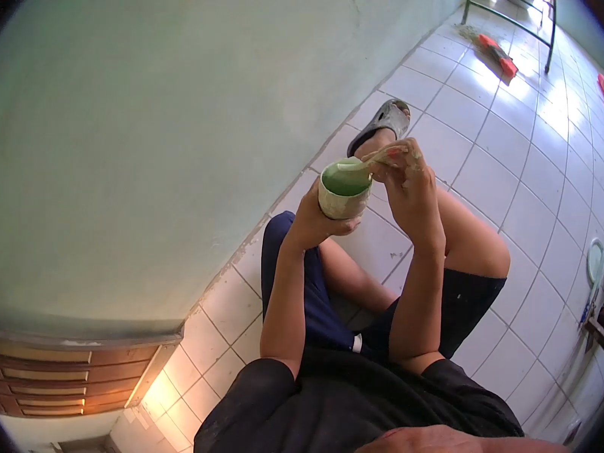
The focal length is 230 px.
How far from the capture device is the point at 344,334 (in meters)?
0.480

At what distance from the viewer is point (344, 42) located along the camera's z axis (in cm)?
50.9

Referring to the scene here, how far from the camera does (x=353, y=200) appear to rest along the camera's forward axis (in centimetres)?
35.5

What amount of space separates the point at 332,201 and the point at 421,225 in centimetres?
14.6

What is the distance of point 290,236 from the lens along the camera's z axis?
1.378 feet

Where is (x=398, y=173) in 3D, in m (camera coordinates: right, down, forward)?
(0.130, -0.070, 0.287)

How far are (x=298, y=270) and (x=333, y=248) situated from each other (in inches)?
5.96

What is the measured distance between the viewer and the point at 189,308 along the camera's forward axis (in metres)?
0.786

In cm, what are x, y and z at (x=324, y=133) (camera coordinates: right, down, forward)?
(7.6, -30.7, 72.0)

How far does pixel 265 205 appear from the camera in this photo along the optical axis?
0.755 m

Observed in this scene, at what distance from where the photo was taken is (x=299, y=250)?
0.417 meters

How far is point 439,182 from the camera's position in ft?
2.052

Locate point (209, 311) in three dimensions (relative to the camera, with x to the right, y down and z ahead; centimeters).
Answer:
(-33.5, 30.9, 76.1)

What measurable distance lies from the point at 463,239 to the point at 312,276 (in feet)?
1.107

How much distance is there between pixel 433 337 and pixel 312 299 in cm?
27.7

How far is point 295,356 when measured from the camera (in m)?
0.400
